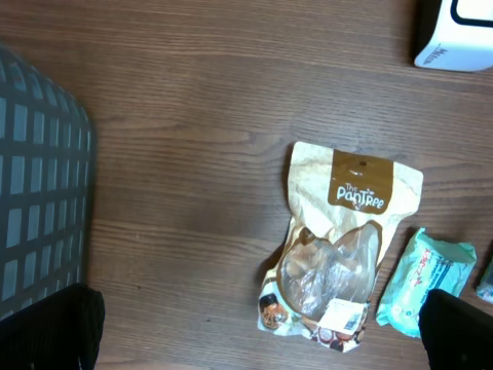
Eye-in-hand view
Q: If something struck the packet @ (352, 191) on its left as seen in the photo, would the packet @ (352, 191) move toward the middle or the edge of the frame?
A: The edge.
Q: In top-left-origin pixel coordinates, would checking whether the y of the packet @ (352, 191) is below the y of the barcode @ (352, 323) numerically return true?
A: Yes.
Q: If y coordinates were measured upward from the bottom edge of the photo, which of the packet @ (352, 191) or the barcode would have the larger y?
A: The packet.
